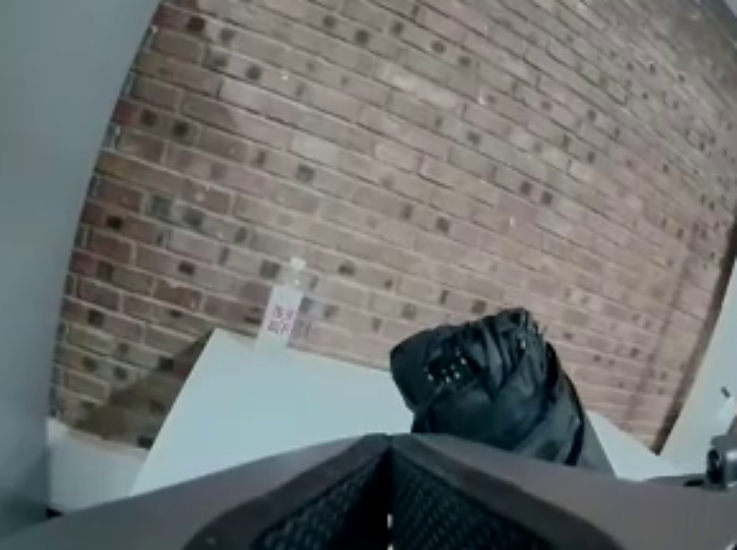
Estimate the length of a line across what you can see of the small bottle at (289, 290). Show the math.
Real size: about 18.9 cm
Edges: (271, 345), (300, 258)
Size in the image = sqrt((300 - 271)^2 + (345 - 258)^2) = 92 px
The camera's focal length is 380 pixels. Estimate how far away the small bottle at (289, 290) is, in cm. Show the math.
Depth = focal length * real size / size in the image = 380 * 18.9 / 92 = 78.1 cm
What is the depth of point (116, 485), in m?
0.78
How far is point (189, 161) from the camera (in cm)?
76.9
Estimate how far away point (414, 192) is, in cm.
91.2
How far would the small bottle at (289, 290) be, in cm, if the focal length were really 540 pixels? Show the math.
Depth = focal length * real size / size in the image = 540 * 18.9 / 92 = 110.9 cm
